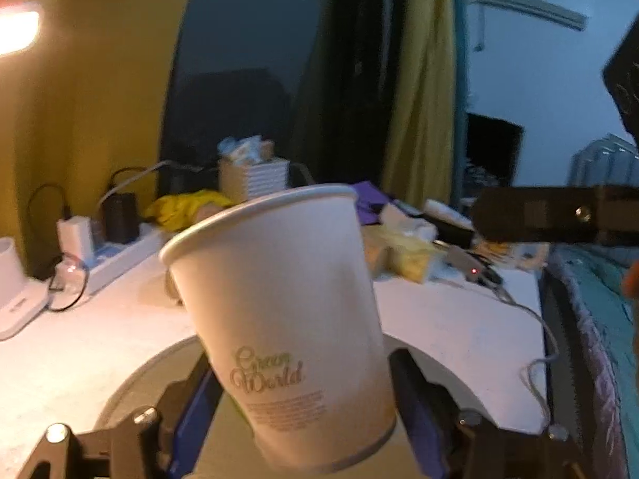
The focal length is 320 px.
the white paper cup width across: 2.0 in
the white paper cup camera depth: 3.0 in
